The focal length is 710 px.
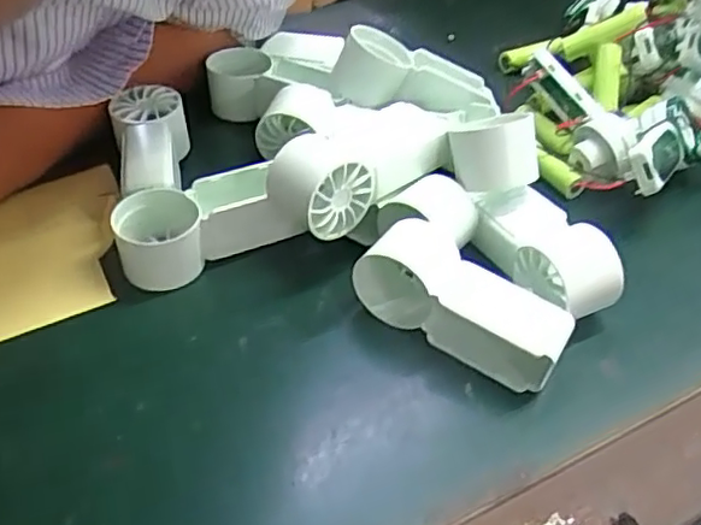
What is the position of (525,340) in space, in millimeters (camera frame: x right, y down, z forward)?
(70, 31, 284)

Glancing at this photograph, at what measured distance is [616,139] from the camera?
0.375m

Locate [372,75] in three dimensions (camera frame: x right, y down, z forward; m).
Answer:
(0.013, -0.105, 0.402)

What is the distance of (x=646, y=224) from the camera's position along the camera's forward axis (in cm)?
45.0

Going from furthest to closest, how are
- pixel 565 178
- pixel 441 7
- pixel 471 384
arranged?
pixel 441 7
pixel 565 178
pixel 471 384

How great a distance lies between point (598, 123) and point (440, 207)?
11.1 cm

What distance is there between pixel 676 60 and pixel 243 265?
28.3cm

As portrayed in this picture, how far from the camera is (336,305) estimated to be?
0.344 metres

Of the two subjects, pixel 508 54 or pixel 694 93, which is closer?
pixel 694 93

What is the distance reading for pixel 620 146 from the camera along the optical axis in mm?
368

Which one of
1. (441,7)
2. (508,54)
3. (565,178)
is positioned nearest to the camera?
(565,178)

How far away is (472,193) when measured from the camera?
0.343m

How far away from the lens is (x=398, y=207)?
33.2cm

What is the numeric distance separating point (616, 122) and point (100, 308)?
0.281m

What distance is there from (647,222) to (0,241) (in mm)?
372

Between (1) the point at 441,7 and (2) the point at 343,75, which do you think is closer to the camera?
(2) the point at 343,75

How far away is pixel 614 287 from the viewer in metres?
0.311

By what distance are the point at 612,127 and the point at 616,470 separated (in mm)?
192

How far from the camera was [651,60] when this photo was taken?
0.423 meters

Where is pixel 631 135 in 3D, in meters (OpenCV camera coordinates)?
(0.149, -0.067, 0.379)

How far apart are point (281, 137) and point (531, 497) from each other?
9.09 inches

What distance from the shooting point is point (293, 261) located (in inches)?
14.44

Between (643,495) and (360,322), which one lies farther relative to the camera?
(360,322)
